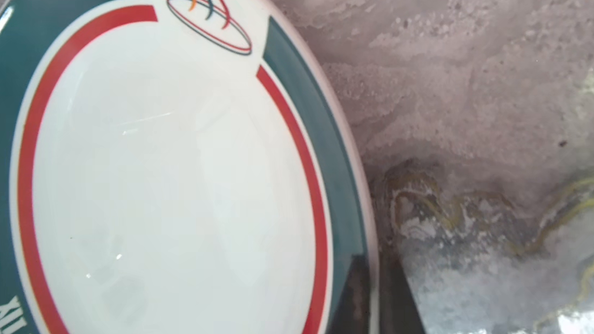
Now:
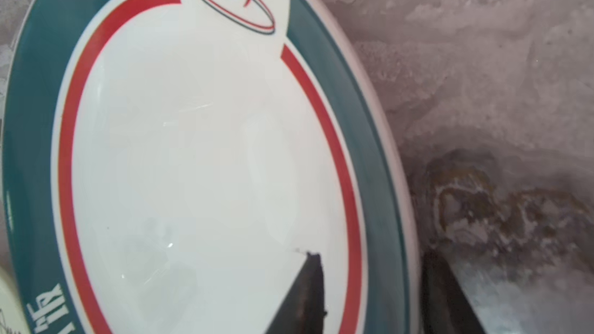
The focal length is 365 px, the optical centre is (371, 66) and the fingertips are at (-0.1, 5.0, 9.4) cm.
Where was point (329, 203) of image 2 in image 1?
[298, 207]
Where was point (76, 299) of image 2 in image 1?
[35, 310]
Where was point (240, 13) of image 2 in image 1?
[218, 34]
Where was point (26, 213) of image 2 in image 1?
out of view
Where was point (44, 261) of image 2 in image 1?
[5, 272]
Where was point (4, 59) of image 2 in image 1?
out of view
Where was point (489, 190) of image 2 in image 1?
[437, 193]
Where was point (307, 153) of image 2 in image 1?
[279, 163]
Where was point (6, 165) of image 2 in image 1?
out of view
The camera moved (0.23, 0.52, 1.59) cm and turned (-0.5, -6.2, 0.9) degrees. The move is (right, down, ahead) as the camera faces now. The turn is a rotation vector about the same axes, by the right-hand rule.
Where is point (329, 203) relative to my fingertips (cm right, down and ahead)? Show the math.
Same point in image 1: (298, 207)
Lens distortion: small
With the camera's turn undone = (298, 207) rotated by (0.5, 6.2, -0.9) degrees = (341, 202)
Parallax in x = 341 - 329 = 12 px
Pixels from centre = 341 - 371 = -30 px
Depth = (focal length · move right - pixels from centre · move ahead) / parallax = (365 · 0.23 - (-30) · 1.59) / 12 = (83.95 - (-47.7)) / 12 = 131.65 / 12 = 11.0 cm
Right of the camera ≈ -1.3 cm
Down from the camera ≈ 3.9 cm
Offset = (right, down, depth) - fingertips = (-1.3, 3.9, 11.0) - (-0.1, 5.0, 9.4) = (-1.2, -1.1, 1.6) cm
Would the fingertips close on that exact spot? no
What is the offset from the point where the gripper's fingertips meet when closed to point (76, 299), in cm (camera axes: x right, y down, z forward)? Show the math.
Same point in image 1: (35, 310)
Lens distortion: small
With the camera's turn undone = (35, 310) rotated by (0.5, 6.2, -0.9) degrees = (106, 289)
Parallax in x = 106 - 76 = 30 px
Pixels from centre = 106 - 371 = -265 px
Depth = (focal length · move right - pixels from centre · move ahead) / parallax = (365 · 0.23 - (-265) · 1.59) / 30 = (83.95 - (-421.35)) / 30 = 505.3 / 30 = 16.8 cm
Right of the camera ≈ -13.7 cm
Down from the camera ≈ 10.1 cm
Offset = (right, down, depth) - fingertips = (-13.7, 10.1, 16.8) - (-0.1, 5.0, 9.4) = (-13.6, 5.1, 7.4) cm
Would the fingertips close on that exact spot? no
